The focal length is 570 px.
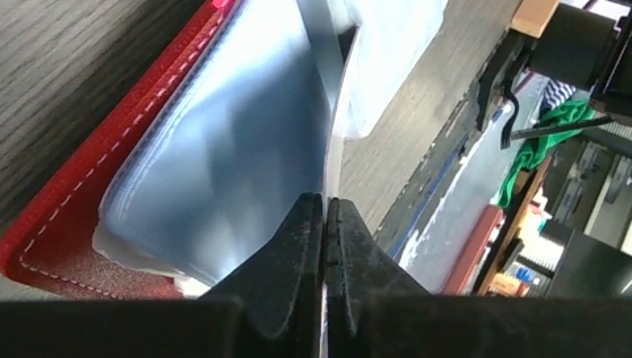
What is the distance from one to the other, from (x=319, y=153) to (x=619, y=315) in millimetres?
131

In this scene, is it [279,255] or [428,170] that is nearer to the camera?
[279,255]

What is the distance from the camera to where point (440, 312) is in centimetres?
3.4

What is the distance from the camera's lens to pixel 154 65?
0.342 ft

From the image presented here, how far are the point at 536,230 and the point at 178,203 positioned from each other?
3.312 m

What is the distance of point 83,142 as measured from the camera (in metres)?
0.107

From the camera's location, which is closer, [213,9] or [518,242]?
[213,9]

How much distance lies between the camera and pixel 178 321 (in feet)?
0.111

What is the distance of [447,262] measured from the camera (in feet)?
2.351

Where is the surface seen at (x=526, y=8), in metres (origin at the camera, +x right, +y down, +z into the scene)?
(0.162, -0.131, 0.425)

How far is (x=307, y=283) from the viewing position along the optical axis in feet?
0.281

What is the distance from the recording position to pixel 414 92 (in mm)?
280

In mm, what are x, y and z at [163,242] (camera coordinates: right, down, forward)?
(-31, 13, 120)

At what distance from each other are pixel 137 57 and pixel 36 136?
0.078ft

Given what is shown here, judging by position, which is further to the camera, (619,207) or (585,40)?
(619,207)

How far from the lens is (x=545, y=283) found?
365.2 centimetres

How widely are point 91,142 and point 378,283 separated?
0.055 m

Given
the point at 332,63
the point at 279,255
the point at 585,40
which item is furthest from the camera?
the point at 585,40

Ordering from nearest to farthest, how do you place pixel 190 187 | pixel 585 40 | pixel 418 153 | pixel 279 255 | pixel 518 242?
pixel 279 255 → pixel 190 187 → pixel 418 153 → pixel 585 40 → pixel 518 242

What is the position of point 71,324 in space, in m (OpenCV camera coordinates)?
(-0.014, 0.008, 0.034)

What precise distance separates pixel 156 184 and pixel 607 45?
0.425 m

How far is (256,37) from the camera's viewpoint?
0.398ft

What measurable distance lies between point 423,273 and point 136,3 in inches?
19.68
